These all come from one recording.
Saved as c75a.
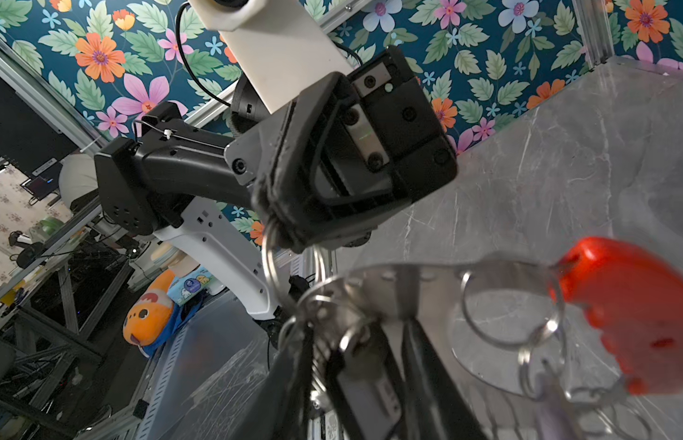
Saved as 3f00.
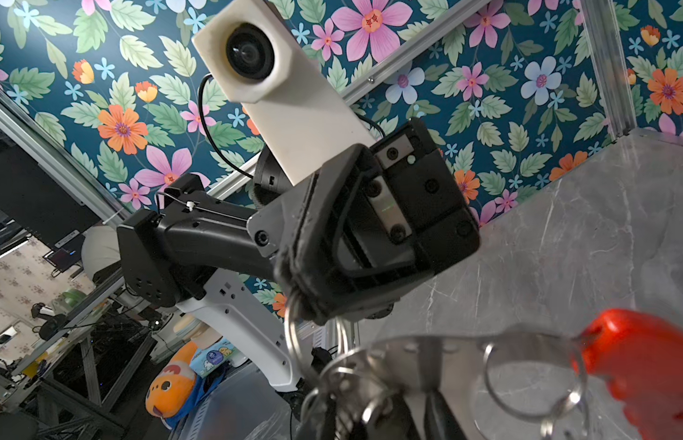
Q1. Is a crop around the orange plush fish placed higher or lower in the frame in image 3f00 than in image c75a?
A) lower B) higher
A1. A) lower

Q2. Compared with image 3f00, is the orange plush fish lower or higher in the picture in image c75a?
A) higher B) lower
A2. A) higher

